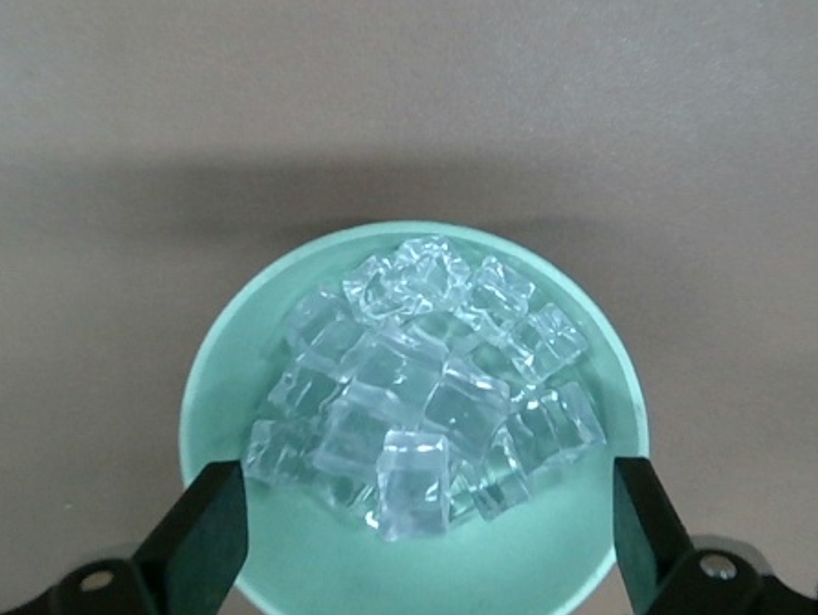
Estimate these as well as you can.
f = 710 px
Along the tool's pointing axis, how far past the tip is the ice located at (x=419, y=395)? 6.1 cm
